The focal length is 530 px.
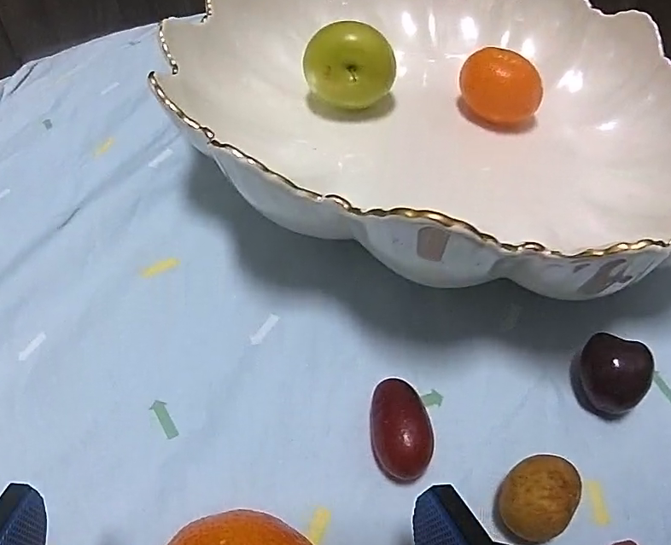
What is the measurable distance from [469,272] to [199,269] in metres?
0.111

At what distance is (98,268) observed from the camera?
211 mm

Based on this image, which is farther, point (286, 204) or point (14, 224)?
point (14, 224)

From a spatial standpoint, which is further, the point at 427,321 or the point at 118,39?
the point at 118,39

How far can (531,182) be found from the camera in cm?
24.4

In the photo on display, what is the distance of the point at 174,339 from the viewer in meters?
0.189

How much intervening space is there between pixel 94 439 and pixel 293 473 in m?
0.070

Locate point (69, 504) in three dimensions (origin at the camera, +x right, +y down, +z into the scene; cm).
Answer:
(-8.6, 7.5, 14.3)

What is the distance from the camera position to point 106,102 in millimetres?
305

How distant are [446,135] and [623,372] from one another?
0.152 m

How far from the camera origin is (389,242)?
0.153 metres

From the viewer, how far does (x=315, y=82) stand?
0.258 metres

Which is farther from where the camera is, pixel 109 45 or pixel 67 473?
pixel 109 45

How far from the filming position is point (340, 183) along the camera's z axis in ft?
0.785

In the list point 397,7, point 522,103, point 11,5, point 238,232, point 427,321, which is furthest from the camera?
point 11,5

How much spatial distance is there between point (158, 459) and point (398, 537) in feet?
0.270

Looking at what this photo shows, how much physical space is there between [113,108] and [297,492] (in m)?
0.260

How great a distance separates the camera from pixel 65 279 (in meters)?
0.206

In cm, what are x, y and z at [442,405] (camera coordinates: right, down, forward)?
(3.8, 4.4, 17.5)

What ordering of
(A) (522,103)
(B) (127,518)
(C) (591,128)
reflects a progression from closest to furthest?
1. (B) (127,518)
2. (A) (522,103)
3. (C) (591,128)

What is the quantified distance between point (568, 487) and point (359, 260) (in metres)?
0.121

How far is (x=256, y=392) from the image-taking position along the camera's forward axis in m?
0.176

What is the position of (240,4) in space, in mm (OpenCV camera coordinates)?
(-47, -157, 274)
